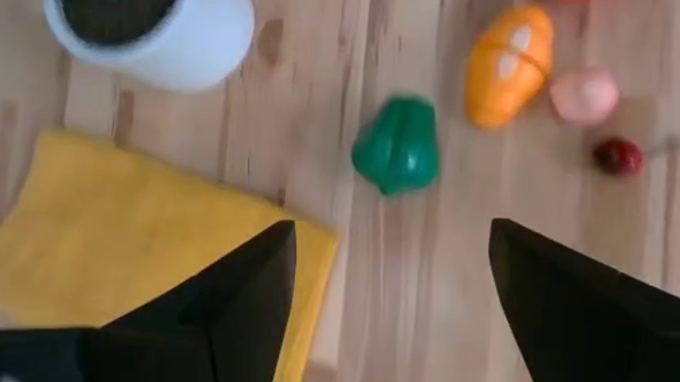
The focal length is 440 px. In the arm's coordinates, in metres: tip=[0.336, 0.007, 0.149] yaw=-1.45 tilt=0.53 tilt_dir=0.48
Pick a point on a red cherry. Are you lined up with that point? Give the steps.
Red cherry: at (618, 156)
Spot straight below the gripper: (428, 226)
Offset right in the image ≈ 0.102 m
Offset up in the image ≈ 0.038 m
Image right, in the arm's axes = (cos(yaw), sin(yaw)) = (cos(-1.45), sin(-1.45)) = (0.121, -0.993)
Image up, in the arm's axes = (-sin(yaw), cos(yaw)) = (0.993, 0.121)
Move = offset right × image right + offset up × image up = 0.102 × (0.121, -0.993) + 0.038 × (0.993, 0.121) = (0.050, -0.097) m
Goal = tip + move = (0.336, 0.007) + (0.050, -0.097) = (0.386, -0.090) m
Length of the move = √(0.050² + (-0.097)²) = 0.109 m
Lined up (within 0.02 m)? 0.109 ≥ 0.02, so no
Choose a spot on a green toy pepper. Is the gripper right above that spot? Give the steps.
Green toy pepper: at (394, 149)
Spot straight below the gripper: (428, 226)
Offset right in the image ≈ -0.014 m
Offset up in the image ≈ 0.040 m
Image right, in the arm's axes = (cos(yaw), sin(yaw)) = (cos(-1.45), sin(-1.45)) = (0.121, -0.993)
Image up, in the arm's axes = (-sin(yaw), cos(yaw)) = (0.993, 0.121)
Move = offset right × image right + offset up × image up = -0.014 × (0.121, -0.993) + 0.040 × (0.993, 0.121) = (0.038, 0.019) m
Goal = tip + move = (0.336, 0.007) + (0.038, 0.019) = (0.374, 0.026) m
Length of the move = √(0.038² + 0.019²) = 0.042 m
Lined up (within 0.02 m)? 0.042 ≥ 0.02, so no
